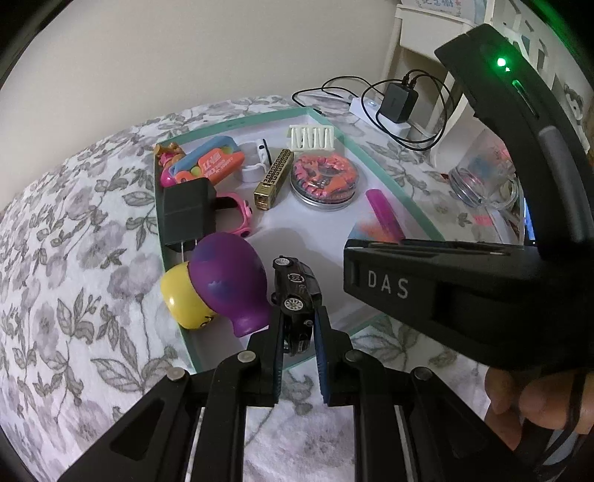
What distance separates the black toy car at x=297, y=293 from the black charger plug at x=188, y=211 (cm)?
10.7
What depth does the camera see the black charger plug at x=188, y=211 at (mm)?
159
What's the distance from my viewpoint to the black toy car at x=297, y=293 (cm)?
12.1
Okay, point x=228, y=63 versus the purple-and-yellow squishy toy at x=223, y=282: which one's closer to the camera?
purple-and-yellow squishy toy at x=223, y=282
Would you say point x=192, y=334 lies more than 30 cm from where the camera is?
No.
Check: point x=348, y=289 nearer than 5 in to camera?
Yes.
